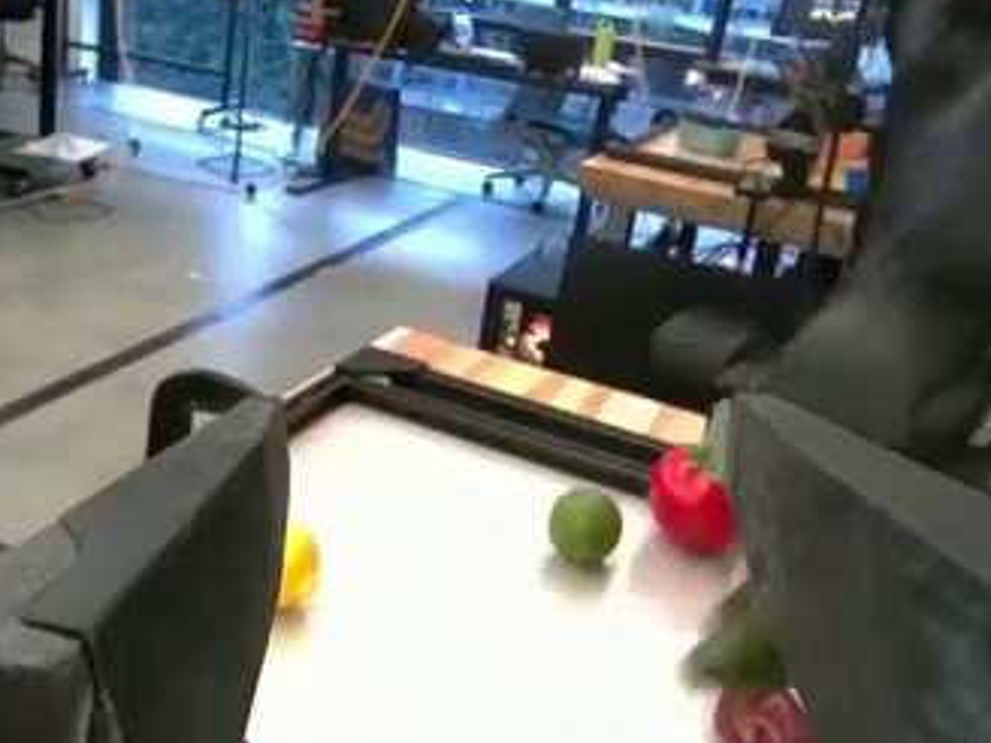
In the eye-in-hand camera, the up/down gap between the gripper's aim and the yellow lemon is 27.0 centimeters down.
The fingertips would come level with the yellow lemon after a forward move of 35.3 centimeters.
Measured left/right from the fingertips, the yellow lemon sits 7.0 centimeters to the left.
